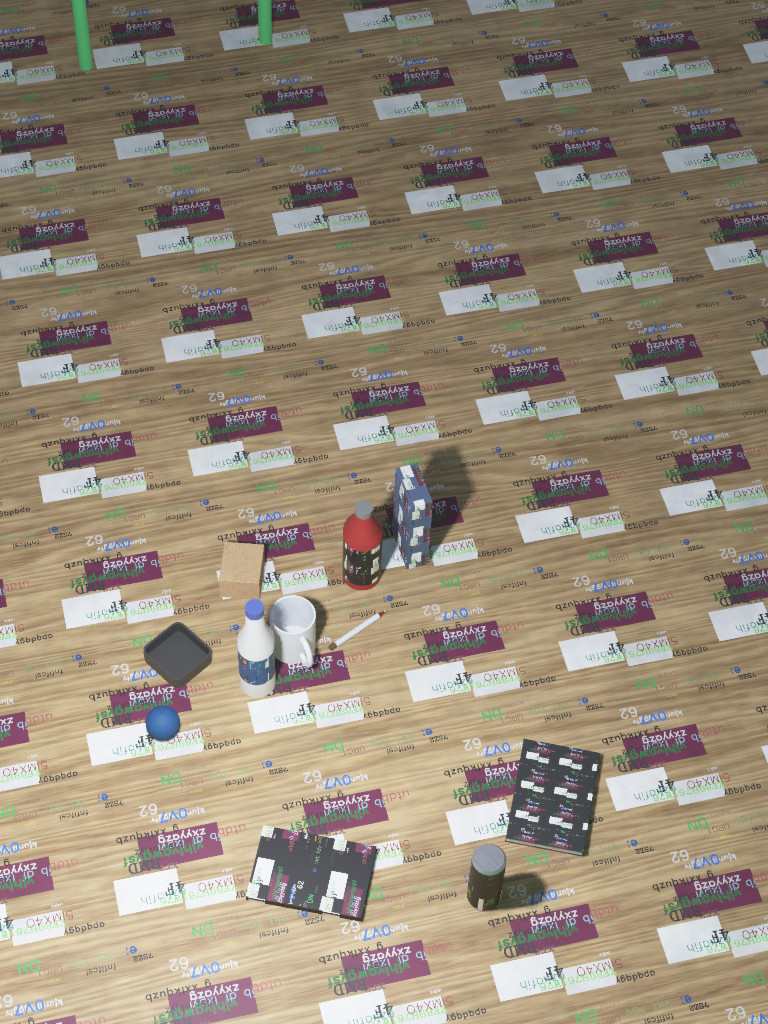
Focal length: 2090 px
Distance of the box at x=412, y=516 from the lens (m)? Answer: about 3.49 meters
What's the depth to the ball at x=162, y=722 (m)? Answer: about 3.37 meters
distance from camera to the bottle at x=362, y=548 (m)? Answer: about 3.49 meters
What depth would a depth sensor at the camera report for the point at x=679, y=840 (m)? Answer: about 3.33 meters
Give me the direct distance from the bottle at x=362, y=548 to the book at x=311, y=873. Measure in m. Answer: about 0.56 meters
